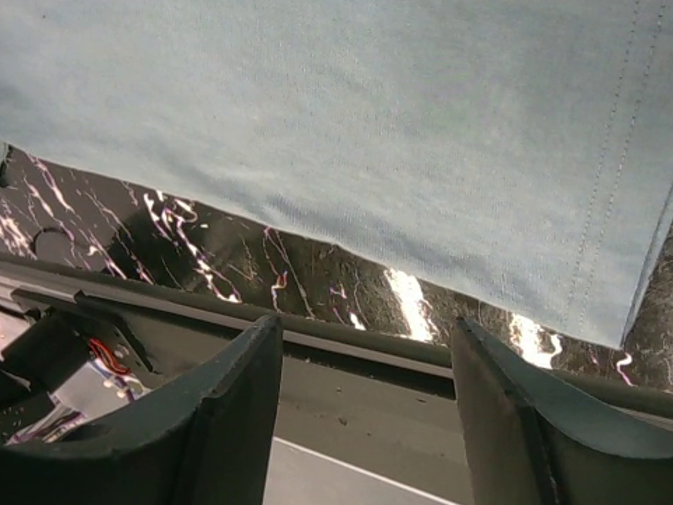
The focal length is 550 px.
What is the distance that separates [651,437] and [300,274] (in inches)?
10.04

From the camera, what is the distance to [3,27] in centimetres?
31.3

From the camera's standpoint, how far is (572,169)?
0.601 feet

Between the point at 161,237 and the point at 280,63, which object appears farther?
the point at 161,237

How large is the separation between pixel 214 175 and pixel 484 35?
0.166 meters

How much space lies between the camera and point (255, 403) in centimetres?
11.5

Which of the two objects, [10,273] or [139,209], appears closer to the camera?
[139,209]

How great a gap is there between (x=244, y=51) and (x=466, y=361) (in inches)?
6.50

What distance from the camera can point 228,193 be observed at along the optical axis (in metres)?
0.294

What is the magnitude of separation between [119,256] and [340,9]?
0.988 ft

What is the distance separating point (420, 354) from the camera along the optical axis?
303 mm

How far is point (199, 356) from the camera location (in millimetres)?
460

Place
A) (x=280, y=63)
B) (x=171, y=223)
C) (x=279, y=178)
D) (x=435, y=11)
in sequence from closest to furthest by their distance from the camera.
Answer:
1. (x=435, y=11)
2. (x=280, y=63)
3. (x=279, y=178)
4. (x=171, y=223)

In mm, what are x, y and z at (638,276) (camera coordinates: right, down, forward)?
(111, 9, 193)

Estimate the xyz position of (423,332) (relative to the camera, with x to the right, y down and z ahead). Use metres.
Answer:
(0.046, 0.042, 0.287)

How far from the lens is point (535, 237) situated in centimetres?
20.9

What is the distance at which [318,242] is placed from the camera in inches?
11.27
